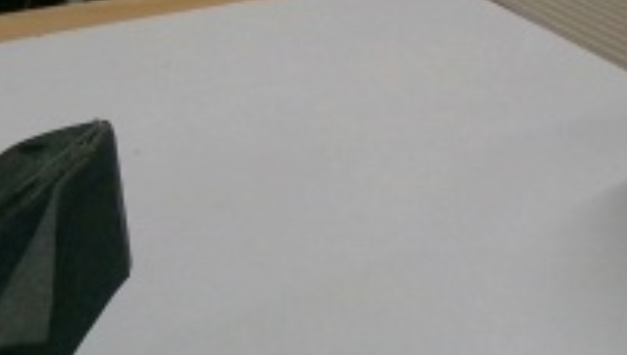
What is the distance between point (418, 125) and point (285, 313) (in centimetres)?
14.1

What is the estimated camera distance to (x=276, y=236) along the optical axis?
0.276 m

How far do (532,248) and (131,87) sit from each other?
231mm

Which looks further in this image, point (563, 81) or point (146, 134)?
point (563, 81)

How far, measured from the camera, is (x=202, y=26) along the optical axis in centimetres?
44.5

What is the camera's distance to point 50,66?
397mm

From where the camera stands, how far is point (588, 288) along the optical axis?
248 mm

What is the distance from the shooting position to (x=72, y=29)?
1.470ft

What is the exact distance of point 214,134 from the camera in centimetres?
33.7

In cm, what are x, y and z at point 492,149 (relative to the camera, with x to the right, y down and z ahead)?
(8.9, -1.4, 32.6)

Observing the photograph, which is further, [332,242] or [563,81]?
[563,81]

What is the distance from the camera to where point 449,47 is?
0.420 metres

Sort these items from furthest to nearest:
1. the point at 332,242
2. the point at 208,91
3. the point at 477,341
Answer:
the point at 208,91
the point at 332,242
the point at 477,341

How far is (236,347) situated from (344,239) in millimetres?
65

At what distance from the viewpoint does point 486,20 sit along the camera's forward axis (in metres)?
0.458

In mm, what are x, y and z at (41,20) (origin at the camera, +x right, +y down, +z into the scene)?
(-182, -107, 465)

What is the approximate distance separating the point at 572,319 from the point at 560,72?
0.204 metres

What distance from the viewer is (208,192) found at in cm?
29.9

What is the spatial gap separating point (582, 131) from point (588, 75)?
67mm

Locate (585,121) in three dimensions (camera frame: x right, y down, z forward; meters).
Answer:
(0.147, -0.030, 0.347)

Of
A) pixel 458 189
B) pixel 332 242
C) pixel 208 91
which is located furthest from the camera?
pixel 208 91

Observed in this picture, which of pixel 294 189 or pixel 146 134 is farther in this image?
pixel 146 134

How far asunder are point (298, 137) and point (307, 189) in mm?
43
